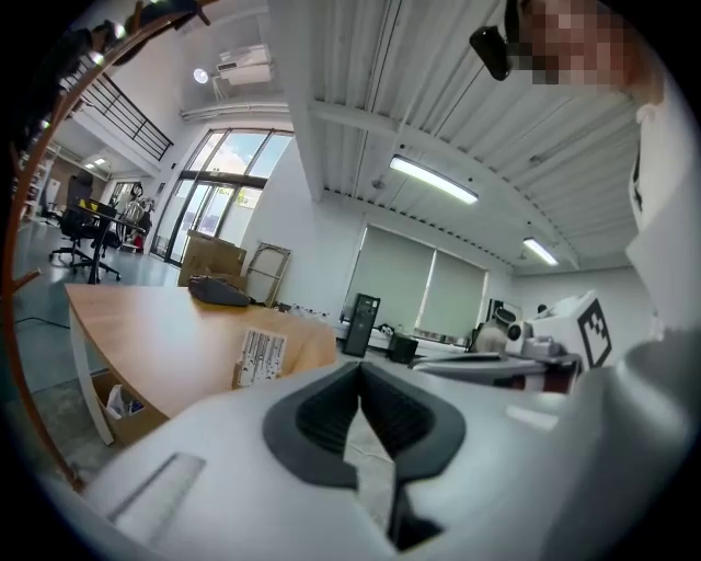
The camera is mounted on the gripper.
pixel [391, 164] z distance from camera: 166.6 cm
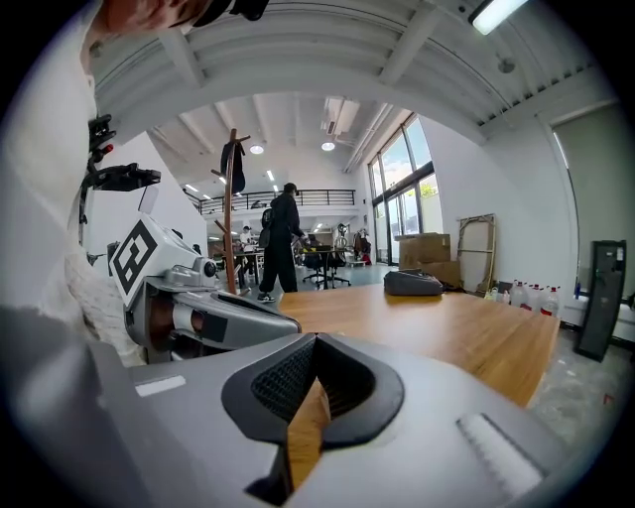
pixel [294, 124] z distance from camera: 419.3 cm
